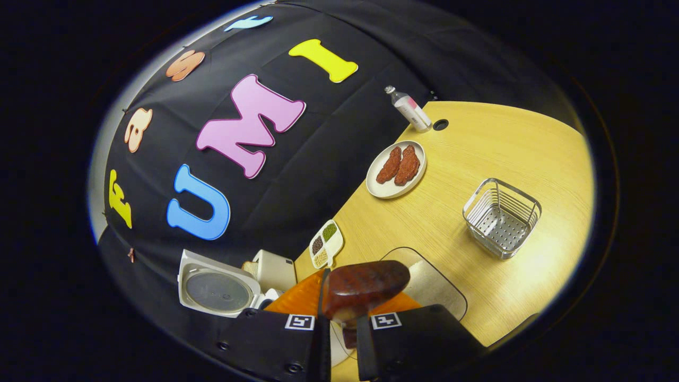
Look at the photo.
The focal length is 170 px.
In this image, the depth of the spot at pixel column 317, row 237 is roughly 60.7 cm.
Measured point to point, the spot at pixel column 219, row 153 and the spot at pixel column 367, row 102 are 62.7 cm apart.
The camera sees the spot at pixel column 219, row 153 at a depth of 50.2 cm.
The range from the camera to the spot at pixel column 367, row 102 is 60.1 cm.
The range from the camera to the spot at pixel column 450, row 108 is 40.2 cm.
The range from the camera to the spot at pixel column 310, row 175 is 64.3 cm.
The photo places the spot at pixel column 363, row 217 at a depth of 49.6 cm.
